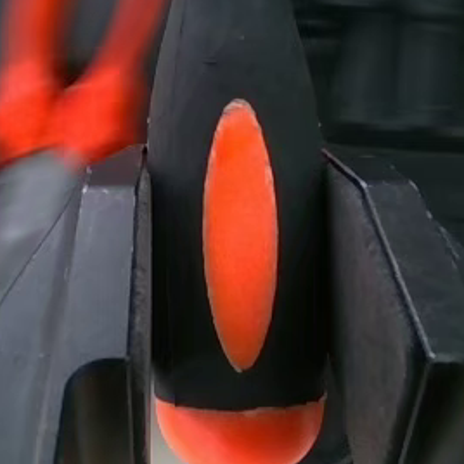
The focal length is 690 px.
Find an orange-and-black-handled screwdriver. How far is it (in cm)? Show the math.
Pixel: (231, 148)
Opposite edges: (152, 98), (312, 93)
Span in the image = √((312 − 152)² + (98 − 93)²) = 160 px
Physical span ≈ 2.0 cm
Distance = focal length × physical span ÷ span in the image = 690 × 2.0 ÷ 160 = 8.6 cm
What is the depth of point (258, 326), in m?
0.08
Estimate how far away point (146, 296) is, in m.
0.06
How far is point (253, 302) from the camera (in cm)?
7.6
